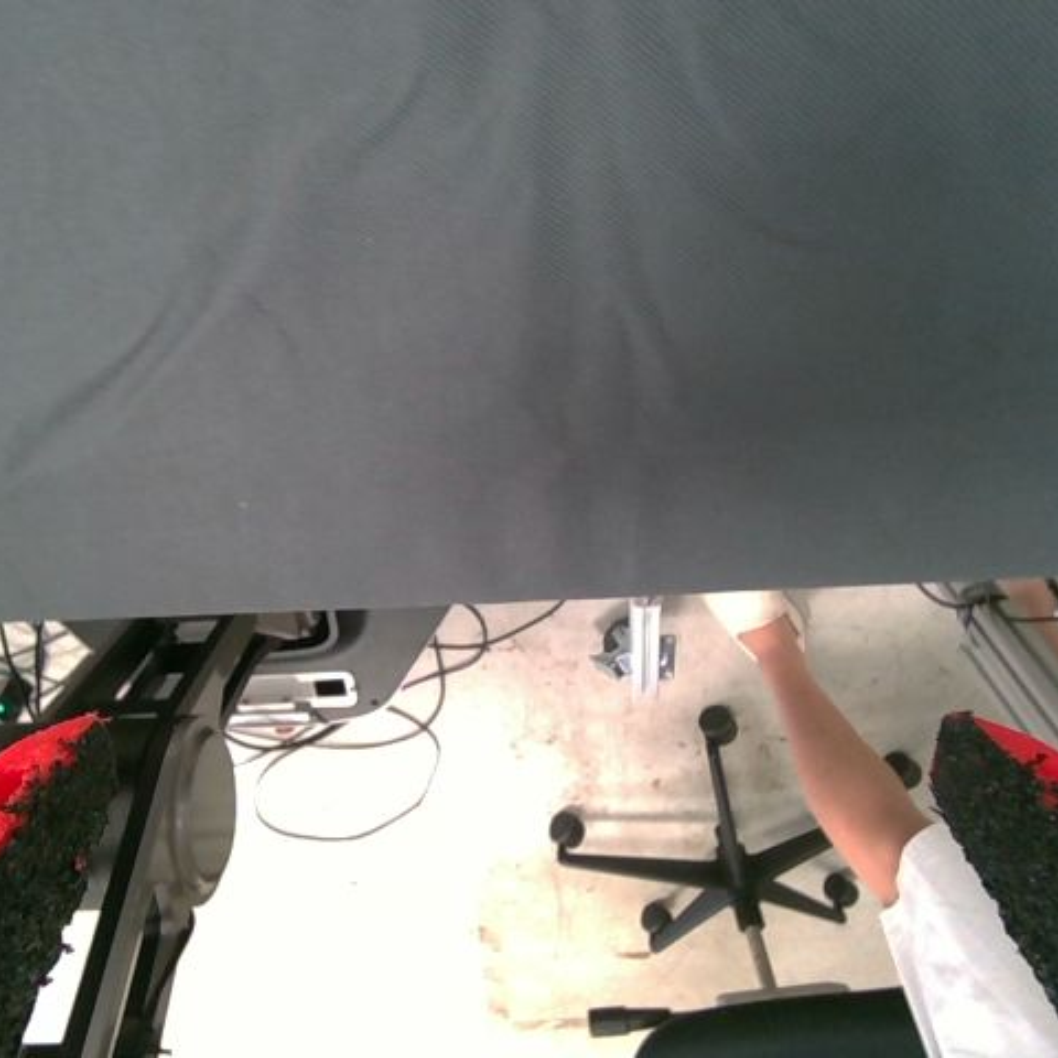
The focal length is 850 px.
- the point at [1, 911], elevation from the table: 154 millimetres
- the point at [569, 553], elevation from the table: 0 millimetres
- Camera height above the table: 194 millimetres
